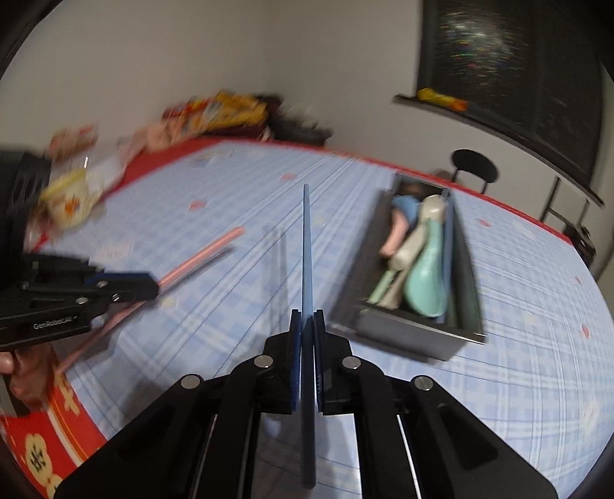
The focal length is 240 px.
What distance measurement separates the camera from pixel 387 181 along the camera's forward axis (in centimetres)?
41.2

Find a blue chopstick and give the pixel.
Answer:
(306, 245)

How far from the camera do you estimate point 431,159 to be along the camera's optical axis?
3.397 feet

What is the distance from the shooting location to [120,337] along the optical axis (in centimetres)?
14.2

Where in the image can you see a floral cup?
(71,199)

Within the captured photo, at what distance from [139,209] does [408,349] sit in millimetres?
396

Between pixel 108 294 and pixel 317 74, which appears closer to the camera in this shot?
pixel 108 294

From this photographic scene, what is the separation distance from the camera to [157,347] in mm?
143

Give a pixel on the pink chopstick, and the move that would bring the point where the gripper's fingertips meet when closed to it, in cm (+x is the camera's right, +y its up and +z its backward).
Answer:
(203, 257), offset (-9.0, 3.5, -6.4)

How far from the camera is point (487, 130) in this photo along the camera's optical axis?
0.797m

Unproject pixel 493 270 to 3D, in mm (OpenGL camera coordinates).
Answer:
(237, -18, -228)

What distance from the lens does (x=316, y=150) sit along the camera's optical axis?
54.7 centimetres

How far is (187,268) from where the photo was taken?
0.590 feet

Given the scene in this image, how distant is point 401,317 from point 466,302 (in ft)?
0.244

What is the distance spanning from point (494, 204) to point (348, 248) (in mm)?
428

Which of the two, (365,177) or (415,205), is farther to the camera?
(365,177)

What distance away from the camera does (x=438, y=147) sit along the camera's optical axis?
0.983m

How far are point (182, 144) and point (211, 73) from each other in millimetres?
485

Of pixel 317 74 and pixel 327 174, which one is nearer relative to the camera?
pixel 327 174

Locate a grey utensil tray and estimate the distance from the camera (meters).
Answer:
[403,334], 0.144 meters

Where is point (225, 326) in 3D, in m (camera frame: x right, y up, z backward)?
(-0.060, -0.053, -0.166)
